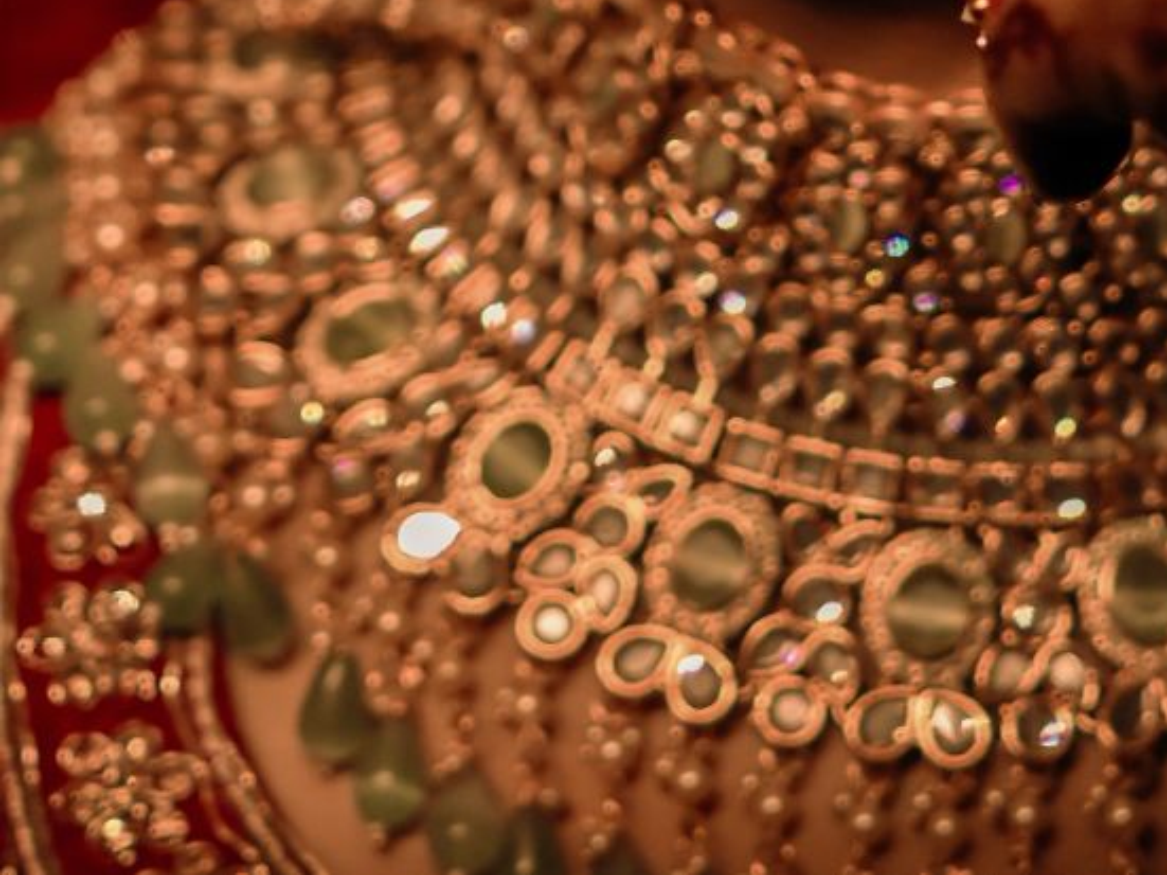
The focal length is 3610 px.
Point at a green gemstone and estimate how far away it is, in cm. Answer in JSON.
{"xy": [390, 778], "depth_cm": 41.4}
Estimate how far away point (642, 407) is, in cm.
43.7
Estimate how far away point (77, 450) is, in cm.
44.9
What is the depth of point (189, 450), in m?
0.45
